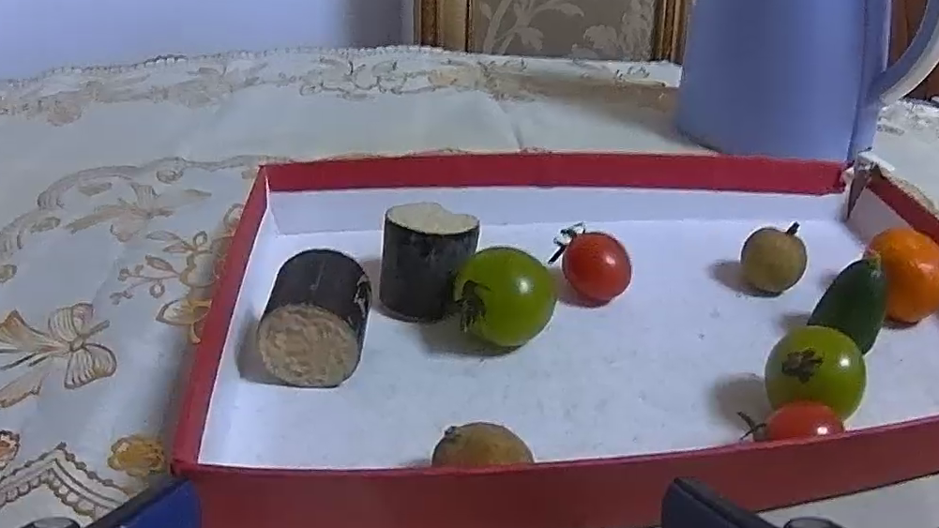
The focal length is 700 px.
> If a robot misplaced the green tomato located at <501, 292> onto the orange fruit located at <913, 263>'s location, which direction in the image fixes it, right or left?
Left.
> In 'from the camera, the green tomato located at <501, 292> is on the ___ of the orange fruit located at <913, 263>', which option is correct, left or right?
Left.
